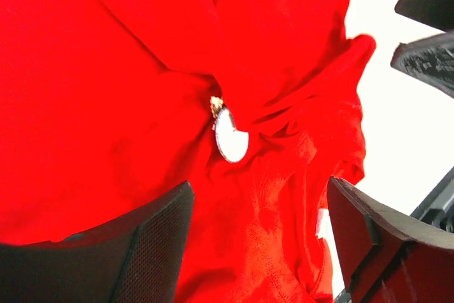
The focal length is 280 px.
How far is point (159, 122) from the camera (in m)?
0.187
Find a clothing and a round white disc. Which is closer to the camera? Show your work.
Clothing: pixel (111, 66), depth: about 17.3 cm
Round white disc: pixel (232, 138), depth: about 20.9 cm
Compare the depths: 17.3 < 20.9
Answer: clothing
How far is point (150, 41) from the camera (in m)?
0.183
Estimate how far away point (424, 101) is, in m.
0.403
